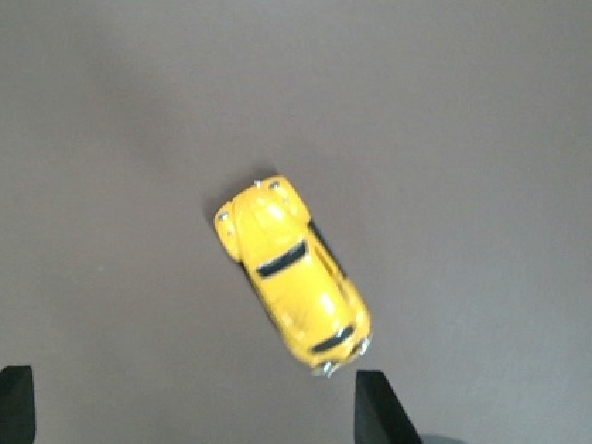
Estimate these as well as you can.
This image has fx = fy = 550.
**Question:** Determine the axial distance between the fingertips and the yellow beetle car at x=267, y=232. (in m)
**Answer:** About 0.111 m.

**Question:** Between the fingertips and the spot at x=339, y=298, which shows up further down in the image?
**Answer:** The fingertips.

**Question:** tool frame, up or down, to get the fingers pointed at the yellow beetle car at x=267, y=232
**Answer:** Up.

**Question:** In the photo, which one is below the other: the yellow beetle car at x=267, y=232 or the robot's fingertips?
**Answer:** The robot's fingertips.

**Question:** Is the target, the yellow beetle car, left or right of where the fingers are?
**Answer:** Right.

